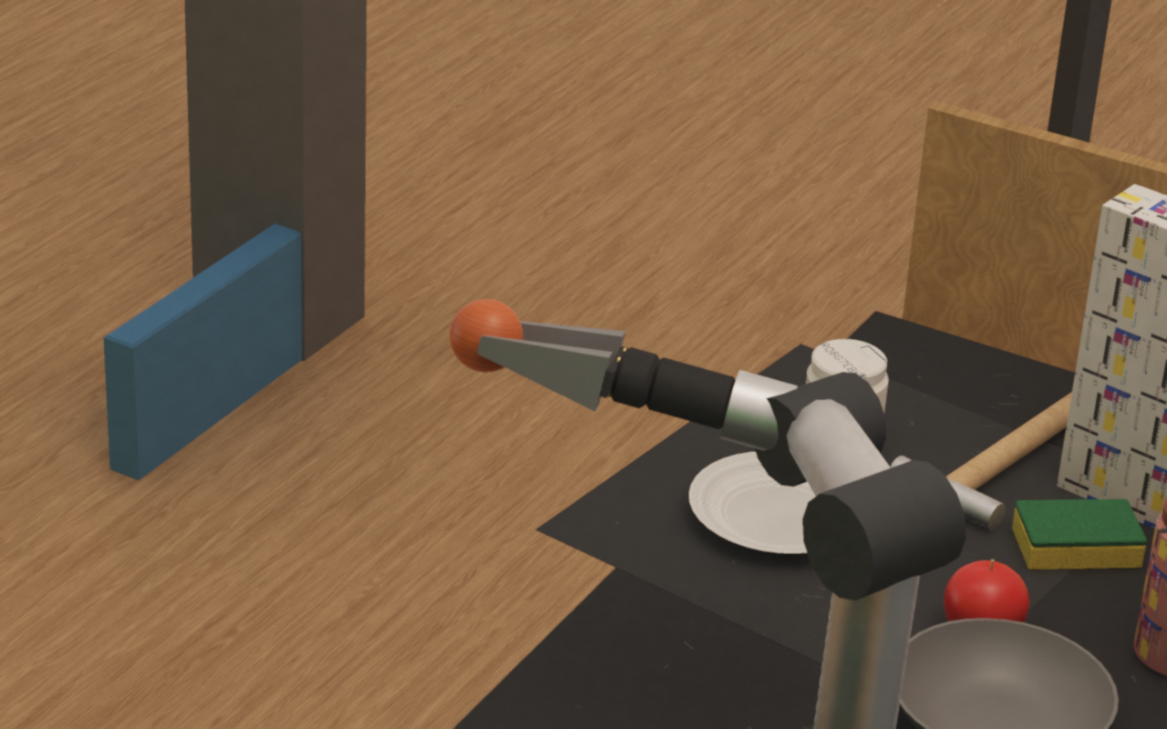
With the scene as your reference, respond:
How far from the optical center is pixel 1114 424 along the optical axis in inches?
96.34

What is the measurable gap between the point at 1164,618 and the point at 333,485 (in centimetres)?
193.4

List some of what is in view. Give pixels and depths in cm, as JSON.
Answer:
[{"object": "ball", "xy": [480, 325], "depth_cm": 209.7}]

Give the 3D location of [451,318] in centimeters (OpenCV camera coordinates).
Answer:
(-21.2, -7.4, 441.9)

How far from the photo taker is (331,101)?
4.117m

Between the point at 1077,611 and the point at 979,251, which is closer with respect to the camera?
the point at 1077,611

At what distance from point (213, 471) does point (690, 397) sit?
79.39 inches

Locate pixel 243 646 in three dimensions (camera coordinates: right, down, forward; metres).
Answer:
(-0.452, 0.375, 3.646)

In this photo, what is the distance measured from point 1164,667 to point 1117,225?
0.384 m

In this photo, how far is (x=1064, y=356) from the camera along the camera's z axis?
2823mm

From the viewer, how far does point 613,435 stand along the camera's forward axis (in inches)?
162.99

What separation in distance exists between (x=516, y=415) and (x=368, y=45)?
1370mm

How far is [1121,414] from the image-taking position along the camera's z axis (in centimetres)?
243.8

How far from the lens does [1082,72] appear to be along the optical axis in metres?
3.533

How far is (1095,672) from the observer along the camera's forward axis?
7.270 ft

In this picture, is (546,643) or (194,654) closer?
(546,643)

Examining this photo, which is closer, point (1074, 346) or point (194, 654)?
point (1074, 346)

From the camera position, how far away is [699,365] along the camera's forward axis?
432.7 centimetres
